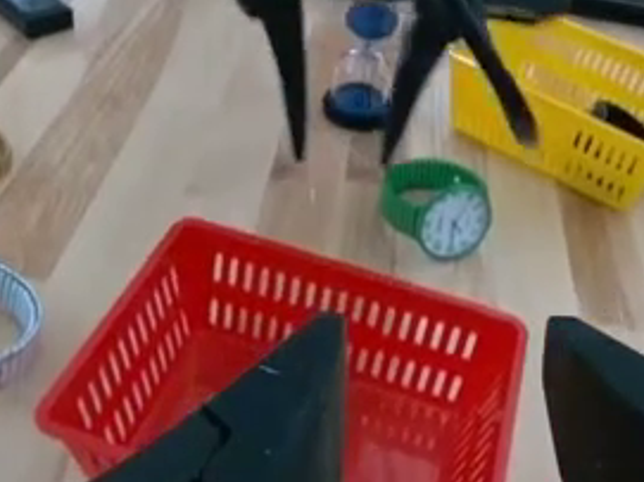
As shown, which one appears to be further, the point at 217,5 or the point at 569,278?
the point at 217,5

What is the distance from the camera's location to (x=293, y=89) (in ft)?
1.139

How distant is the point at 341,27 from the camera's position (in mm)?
597

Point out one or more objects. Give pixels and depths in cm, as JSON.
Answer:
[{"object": "green watch", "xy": [438, 212], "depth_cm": 39.9}]

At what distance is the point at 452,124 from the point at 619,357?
435 mm

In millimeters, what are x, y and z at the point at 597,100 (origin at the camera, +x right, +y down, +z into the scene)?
(183, -93, 497)

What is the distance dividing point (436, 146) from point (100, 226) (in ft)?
0.699

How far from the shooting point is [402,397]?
0.342 metres

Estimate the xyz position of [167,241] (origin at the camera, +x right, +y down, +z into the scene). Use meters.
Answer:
(-0.062, 0.000, 0.320)

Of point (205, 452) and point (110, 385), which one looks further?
point (110, 385)

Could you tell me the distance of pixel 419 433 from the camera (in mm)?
331

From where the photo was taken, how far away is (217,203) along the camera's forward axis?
42.9cm

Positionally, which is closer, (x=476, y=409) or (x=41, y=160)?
(x=476, y=409)

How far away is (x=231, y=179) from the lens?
0.446m

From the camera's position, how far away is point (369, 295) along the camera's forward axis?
12.66 inches

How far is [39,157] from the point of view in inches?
17.30

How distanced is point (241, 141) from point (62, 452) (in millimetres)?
222

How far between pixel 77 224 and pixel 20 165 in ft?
0.198
